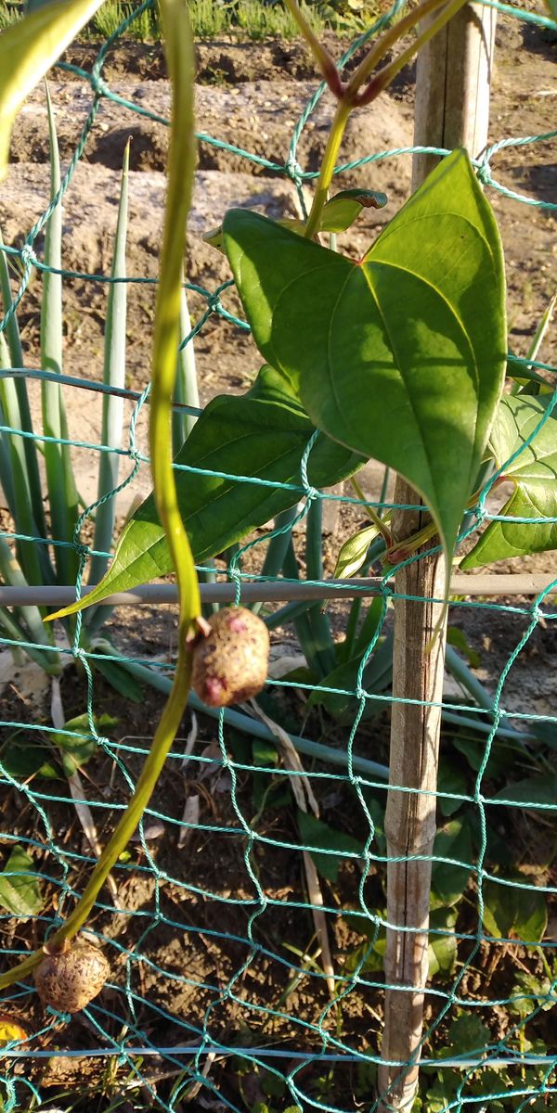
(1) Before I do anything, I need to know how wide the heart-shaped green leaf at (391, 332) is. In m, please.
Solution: Around 0.068 metres, I'd say.
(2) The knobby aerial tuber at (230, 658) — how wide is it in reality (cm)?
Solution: My estimate is 2.4 centimetres.
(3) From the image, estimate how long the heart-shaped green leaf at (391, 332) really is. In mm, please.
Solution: I'd say 113 millimetres.
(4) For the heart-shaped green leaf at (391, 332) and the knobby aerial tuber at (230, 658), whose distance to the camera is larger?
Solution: The heart-shaped green leaf.
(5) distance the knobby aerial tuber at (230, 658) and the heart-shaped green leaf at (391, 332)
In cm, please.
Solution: Around 11.8 centimetres.
